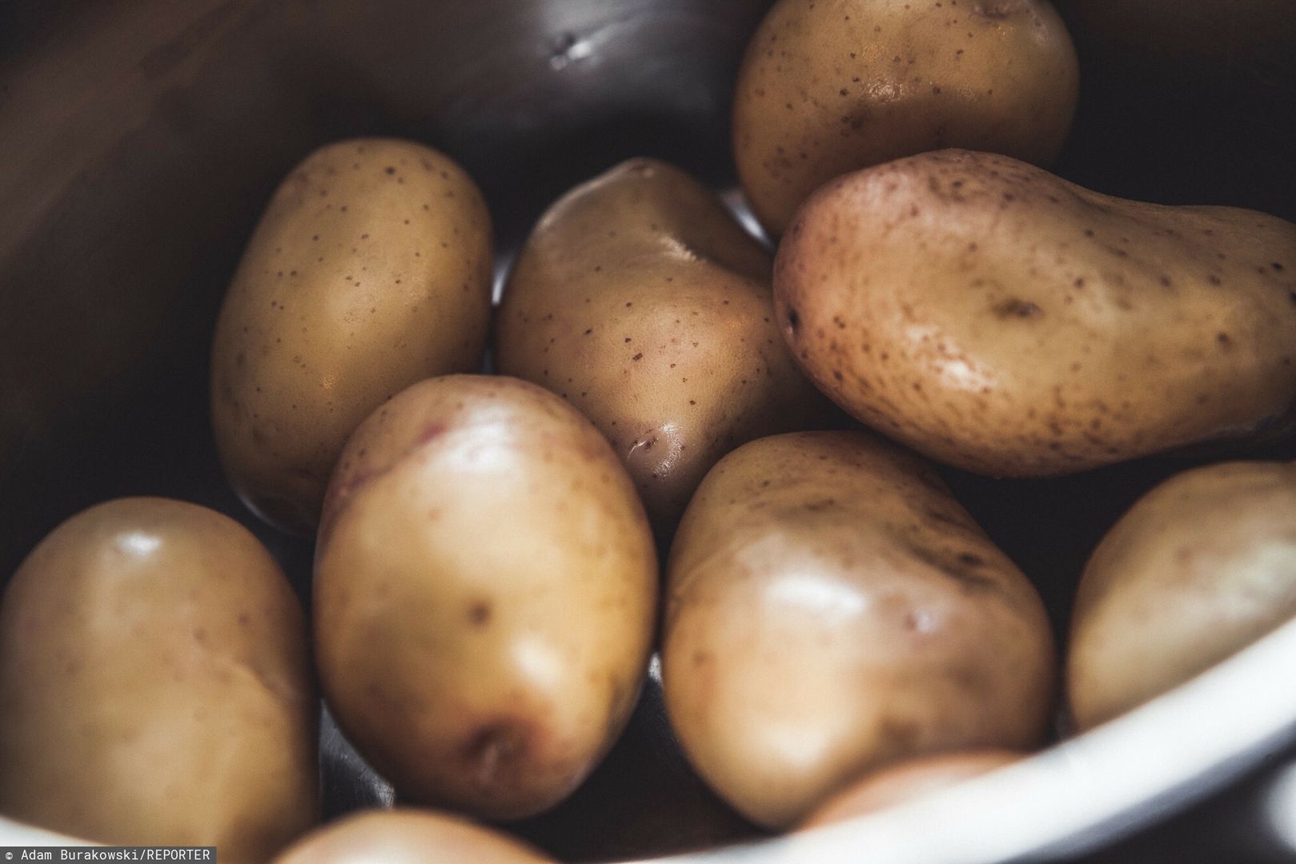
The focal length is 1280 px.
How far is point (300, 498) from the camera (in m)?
0.280
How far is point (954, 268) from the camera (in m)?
0.224
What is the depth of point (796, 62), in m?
0.280
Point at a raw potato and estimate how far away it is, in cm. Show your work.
Pixel: (483, 594)
Endpoints: (475, 376), (490, 815)
Size in the image = sqrt((490 - 475)**2 + (815 - 376)**2) = 439 px
Real size ~ 7.2 cm
Distance = focal length * real size / size in the image = 1280 * 7.2 / 439 = 21.0 cm
